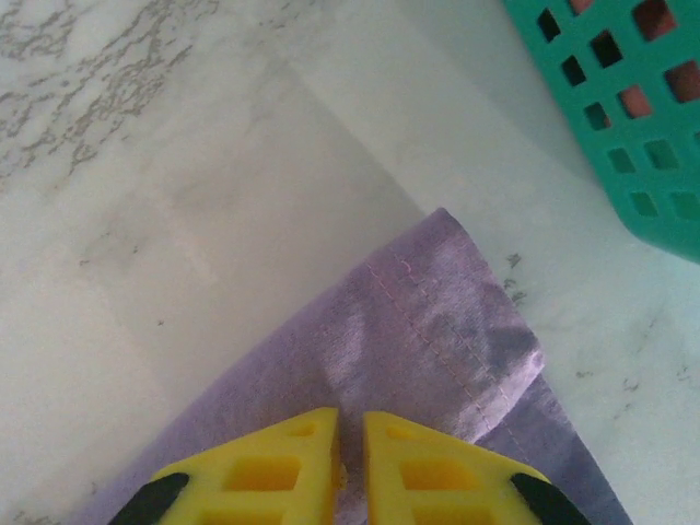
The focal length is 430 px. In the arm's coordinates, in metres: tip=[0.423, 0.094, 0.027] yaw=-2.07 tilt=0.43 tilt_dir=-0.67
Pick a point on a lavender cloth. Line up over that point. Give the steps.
Lavender cloth: at (419, 338)
Going straight down, the gripper lands at: (348, 409)
Offset right in the image ≈ 0.015 m
Offset up in the image ≈ 0.019 m
Image right, in the arm's axes = (cos(yaw), sin(yaw)) = (cos(-2.07), sin(-2.07)) = (-0.479, -0.878)
Image up, in the arm's axes = (-sin(yaw), cos(yaw)) = (0.878, -0.479)
Move = offset right × image right + offset up × image up = 0.015 × (-0.479, -0.878) + 0.019 × (0.878, -0.479) = (0.009, -0.022) m
Goal = tip + move = (0.423, 0.094) + (0.009, -0.022) = (0.432, 0.072) m
Length of the move = √(0.009² + (-0.022)²) = 0.024 m
Lined up already (within 0.02 m)? 0.024 ≥ 0.02, so no
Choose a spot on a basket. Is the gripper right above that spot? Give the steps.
Basket: at (598, 55)
Going straight down, the gripper lands at: (348, 409)
Offset right in the image ≈ 0.044 m
Offset up in the image ≈ 0.074 m
Image right, in the arm's axes = (cos(yaw), sin(yaw)) = (cos(-2.07), sin(-2.07)) = (-0.479, -0.878)
Image up, in the arm's axes = (-sin(yaw), cos(yaw)) = (0.878, -0.479)
Move = offset right × image right + offset up × image up = 0.044 × (-0.479, -0.878) + 0.074 × (0.878, -0.479) = (0.044, -0.074) m
Goal = tip + move = (0.423, 0.094) + (0.044, -0.074) = (0.467, 0.020) m
Length of the move = √(0.044² + (-0.074)²) = 0.086 m
Lined up (within 0.02 m)? 0.086 ≥ 0.02, so no
